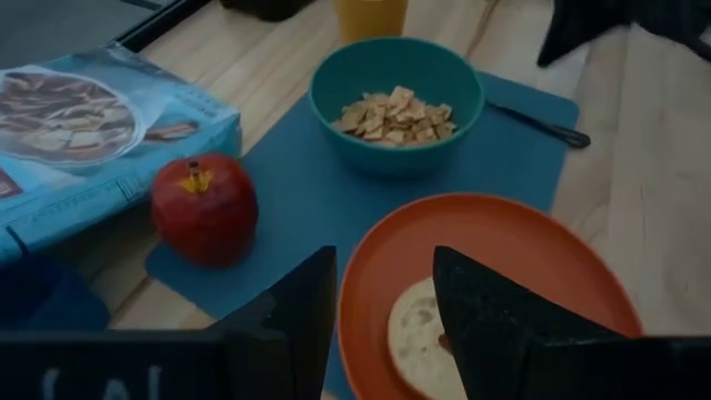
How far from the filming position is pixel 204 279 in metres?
0.29

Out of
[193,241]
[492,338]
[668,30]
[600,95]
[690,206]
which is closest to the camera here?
[492,338]

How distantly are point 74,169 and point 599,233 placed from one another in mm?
424

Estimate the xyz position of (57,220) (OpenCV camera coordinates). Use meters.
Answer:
(-0.197, 0.011, 0.233)

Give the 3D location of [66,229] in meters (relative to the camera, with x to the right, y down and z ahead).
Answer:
(-0.195, 0.018, 0.238)

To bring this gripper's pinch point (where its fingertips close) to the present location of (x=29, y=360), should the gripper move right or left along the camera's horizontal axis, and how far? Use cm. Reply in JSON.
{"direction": "left", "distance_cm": 4.1}

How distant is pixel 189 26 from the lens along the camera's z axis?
516 millimetres

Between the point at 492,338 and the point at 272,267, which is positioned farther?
the point at 272,267

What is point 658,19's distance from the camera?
0.27 m

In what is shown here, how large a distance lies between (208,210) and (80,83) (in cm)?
22.8

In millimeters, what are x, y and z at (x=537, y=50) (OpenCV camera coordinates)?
(243, -207, 484)

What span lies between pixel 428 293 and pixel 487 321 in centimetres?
18.1

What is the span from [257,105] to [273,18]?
0.597 feet

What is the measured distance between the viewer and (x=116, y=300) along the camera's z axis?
0.28 m

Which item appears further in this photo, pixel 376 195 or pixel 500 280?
pixel 376 195

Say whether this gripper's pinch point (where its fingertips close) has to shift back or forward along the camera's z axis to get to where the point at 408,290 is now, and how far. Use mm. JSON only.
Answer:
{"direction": "forward", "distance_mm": 140}

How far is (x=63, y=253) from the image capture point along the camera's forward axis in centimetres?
30.1

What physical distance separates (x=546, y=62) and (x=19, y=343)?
0.44m

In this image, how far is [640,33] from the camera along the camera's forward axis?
509 mm

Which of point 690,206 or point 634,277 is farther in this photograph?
point 690,206

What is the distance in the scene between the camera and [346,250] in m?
0.30

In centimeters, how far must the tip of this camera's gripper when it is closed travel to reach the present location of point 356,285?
15.9

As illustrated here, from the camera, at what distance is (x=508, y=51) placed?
1.579 feet

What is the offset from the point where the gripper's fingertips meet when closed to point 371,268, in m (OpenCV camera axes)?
(0.000, 0.030, 0.164)

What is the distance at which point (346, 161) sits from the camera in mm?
326

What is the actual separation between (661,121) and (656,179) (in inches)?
3.81

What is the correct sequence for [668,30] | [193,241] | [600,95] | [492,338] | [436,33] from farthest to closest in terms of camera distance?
[436,33], [600,95], [668,30], [193,241], [492,338]
